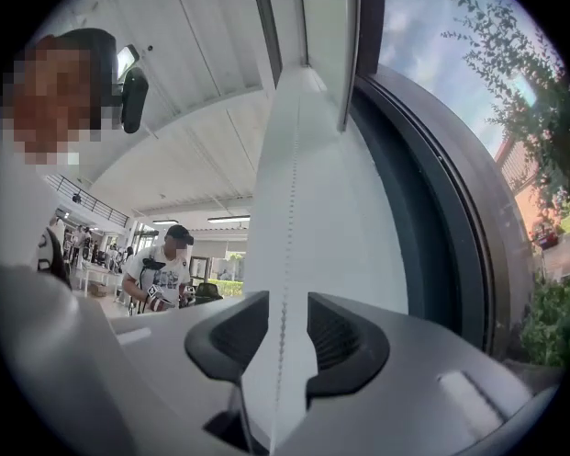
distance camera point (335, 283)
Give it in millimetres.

I'd say 169 mm.

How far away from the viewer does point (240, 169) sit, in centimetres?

It's about 219.0 cm away.

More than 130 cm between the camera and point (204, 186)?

Yes.

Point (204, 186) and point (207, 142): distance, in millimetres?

1157 mm

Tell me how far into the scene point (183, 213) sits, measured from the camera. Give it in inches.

Approximately 129.3 in.

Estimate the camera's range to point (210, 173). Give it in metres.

2.248 m from the camera.

